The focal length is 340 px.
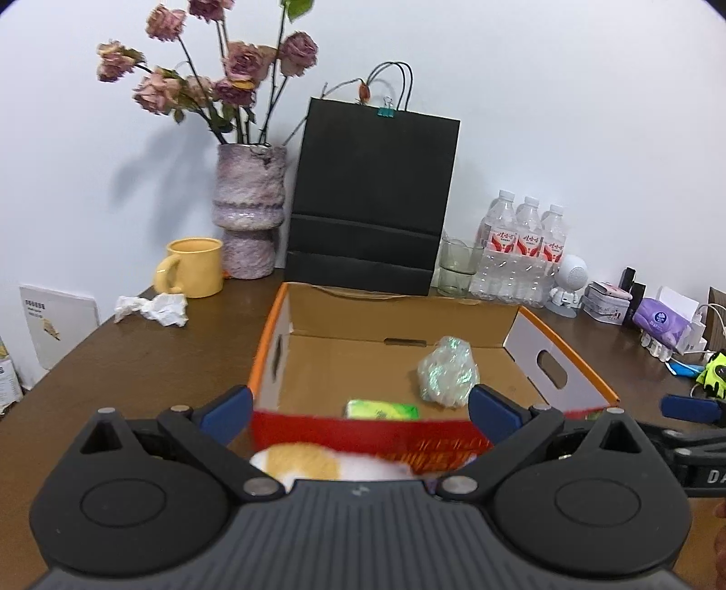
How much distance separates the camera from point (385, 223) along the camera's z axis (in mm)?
549

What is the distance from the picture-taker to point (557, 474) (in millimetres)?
56

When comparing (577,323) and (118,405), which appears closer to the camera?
(118,405)

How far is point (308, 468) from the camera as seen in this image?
18.1cm

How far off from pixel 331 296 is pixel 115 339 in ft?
0.958

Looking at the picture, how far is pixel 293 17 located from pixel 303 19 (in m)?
0.276

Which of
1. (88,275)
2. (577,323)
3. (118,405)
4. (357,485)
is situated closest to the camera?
(357,485)

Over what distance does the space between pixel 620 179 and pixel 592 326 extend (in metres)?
0.372

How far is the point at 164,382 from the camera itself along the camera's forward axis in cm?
30.5

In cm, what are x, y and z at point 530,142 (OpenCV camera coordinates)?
(35.6, -33.9, 58.9)

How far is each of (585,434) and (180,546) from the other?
0.101 m

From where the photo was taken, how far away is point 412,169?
516 mm

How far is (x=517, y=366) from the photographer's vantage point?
432mm

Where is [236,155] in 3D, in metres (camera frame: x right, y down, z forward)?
(-0.203, -0.243, 0.490)

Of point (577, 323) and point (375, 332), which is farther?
point (577, 323)

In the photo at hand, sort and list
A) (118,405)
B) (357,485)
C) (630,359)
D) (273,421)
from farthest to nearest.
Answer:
(630,359) → (118,405) → (273,421) → (357,485)

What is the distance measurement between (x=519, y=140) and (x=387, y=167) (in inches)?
12.49

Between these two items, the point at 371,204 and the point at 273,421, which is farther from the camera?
the point at 371,204

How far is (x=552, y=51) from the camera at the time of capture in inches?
19.46

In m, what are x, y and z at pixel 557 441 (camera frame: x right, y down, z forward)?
(0.055, 0.038, 0.078)

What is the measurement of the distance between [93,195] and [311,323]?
27.29 inches

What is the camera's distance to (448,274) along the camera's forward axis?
0.650 metres

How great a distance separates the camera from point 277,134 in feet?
1.929
